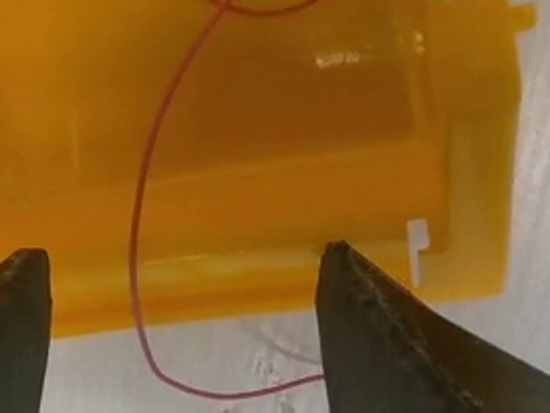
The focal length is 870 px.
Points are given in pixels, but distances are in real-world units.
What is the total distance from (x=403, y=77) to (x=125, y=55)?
0.06 m

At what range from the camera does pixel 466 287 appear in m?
0.16

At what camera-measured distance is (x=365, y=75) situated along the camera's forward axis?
0.603ft

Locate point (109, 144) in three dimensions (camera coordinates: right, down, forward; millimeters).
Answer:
(-38, -14, 194)

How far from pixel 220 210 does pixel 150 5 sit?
0.05 metres

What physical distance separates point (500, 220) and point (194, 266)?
0.05 metres

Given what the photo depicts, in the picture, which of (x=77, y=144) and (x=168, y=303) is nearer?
(x=168, y=303)

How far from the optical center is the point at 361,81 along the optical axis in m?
0.18

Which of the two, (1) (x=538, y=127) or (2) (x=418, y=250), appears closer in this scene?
(2) (x=418, y=250)

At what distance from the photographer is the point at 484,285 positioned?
15.9cm

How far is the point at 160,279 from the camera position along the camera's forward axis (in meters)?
0.16

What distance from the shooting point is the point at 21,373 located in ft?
0.38

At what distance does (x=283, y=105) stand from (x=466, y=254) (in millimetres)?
58

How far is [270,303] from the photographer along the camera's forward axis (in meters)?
0.17

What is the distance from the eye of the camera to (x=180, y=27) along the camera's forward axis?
18.7 centimetres

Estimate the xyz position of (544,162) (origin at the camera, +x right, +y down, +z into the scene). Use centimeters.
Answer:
(5.5, -0.9, 18.6)

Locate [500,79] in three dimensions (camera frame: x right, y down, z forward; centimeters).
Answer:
(2.8, -1.6, 11.0)

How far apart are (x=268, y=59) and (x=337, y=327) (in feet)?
0.25

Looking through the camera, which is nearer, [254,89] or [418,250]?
[418,250]

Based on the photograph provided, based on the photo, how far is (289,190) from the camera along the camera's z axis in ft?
0.56
